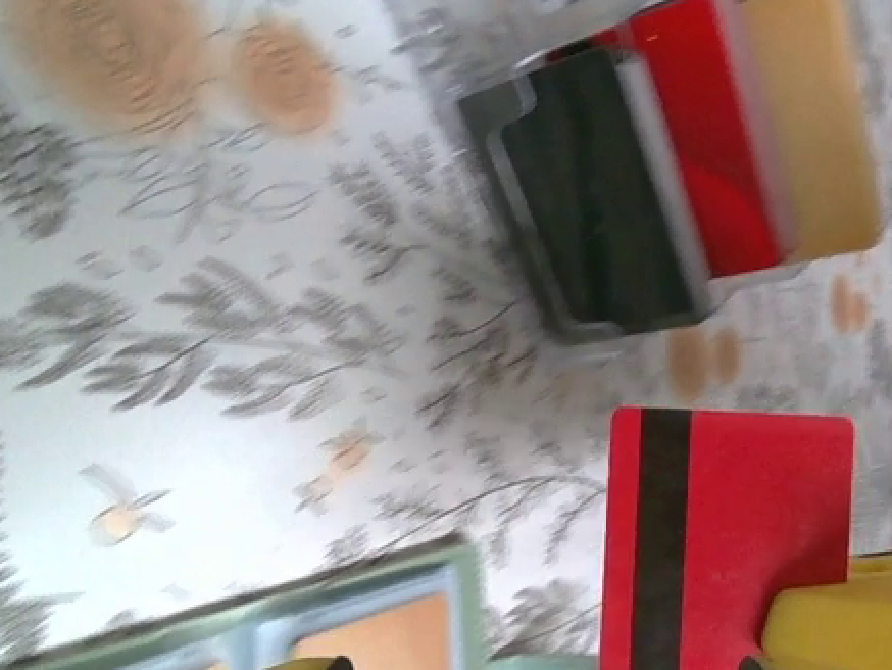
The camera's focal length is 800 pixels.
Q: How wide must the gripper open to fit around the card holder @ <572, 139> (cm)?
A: Approx. 6 cm
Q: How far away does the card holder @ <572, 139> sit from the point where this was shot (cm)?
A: Approx. 24 cm
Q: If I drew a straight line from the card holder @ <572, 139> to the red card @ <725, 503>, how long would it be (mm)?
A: Approx. 122 mm
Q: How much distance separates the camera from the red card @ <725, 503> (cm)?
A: Approx. 17 cm
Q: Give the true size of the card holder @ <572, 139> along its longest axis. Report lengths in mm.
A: Approx. 91 mm
